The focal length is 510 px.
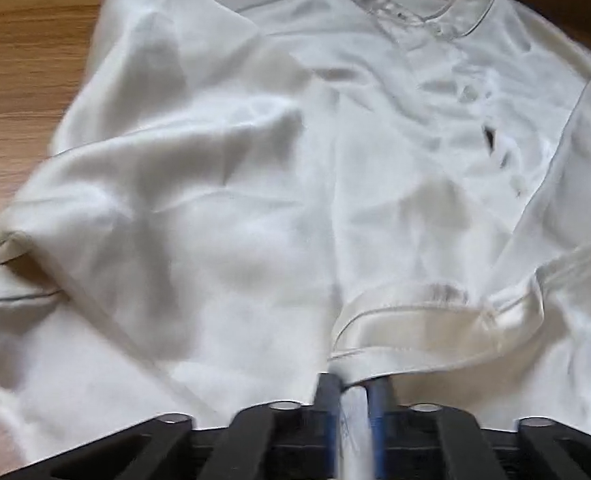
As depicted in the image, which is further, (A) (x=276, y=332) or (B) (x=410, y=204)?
(B) (x=410, y=204)

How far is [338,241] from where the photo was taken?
0.222m

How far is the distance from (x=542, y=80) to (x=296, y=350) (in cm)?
31.0

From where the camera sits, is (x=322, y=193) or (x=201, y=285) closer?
(x=201, y=285)

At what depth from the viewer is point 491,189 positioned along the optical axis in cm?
26.5

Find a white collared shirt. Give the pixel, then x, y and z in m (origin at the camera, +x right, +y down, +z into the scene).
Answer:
(333, 168), at (0.018, -0.035, 0.244)

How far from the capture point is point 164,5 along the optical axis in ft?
0.842

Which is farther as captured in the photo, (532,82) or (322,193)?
(532,82)

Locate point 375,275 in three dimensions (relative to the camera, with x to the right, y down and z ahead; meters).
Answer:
(0.034, 0.015, 0.217)

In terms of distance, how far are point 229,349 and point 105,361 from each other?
0.047 m

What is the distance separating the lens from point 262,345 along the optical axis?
18.6 cm

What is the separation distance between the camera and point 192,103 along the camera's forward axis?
0.241m

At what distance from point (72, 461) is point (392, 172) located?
209 mm

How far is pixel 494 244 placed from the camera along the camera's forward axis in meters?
0.241

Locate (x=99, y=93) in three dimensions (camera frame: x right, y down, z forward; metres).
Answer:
(-0.089, -0.065, 0.211)

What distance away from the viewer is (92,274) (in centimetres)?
16.8

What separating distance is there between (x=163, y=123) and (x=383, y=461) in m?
0.184

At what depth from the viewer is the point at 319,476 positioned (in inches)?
3.58
